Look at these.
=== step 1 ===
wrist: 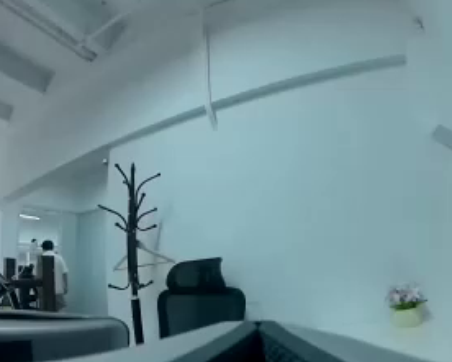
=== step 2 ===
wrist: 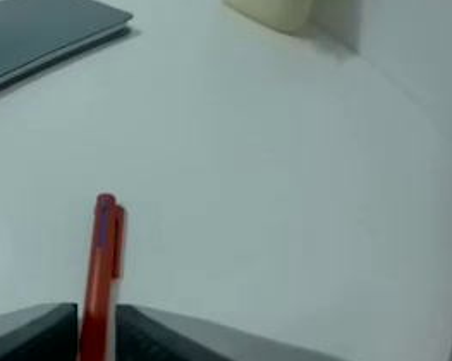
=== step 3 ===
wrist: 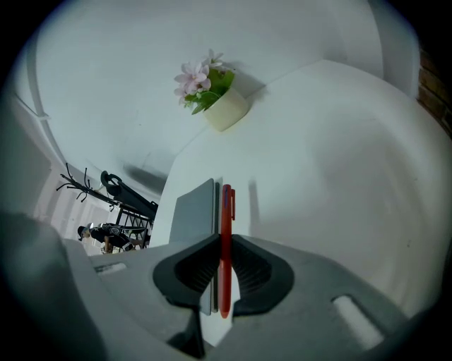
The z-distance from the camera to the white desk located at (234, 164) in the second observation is 0.6 ft.
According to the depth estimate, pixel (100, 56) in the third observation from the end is 9.3 ft from the camera.
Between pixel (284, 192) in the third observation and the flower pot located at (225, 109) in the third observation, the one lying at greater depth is the flower pot located at (225, 109) in the third observation.
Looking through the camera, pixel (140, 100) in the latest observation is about 1.0 ft away.
